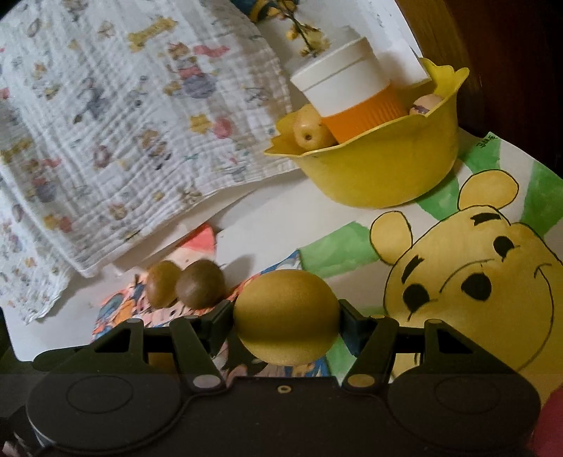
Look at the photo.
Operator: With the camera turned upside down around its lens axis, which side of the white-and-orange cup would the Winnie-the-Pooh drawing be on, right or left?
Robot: left
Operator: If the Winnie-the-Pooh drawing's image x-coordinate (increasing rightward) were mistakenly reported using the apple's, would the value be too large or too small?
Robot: too small
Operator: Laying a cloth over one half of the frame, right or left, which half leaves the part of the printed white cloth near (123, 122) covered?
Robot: left
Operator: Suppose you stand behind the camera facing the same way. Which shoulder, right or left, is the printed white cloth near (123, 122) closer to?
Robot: left
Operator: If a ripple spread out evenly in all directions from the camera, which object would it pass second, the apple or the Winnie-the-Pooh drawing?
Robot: the apple
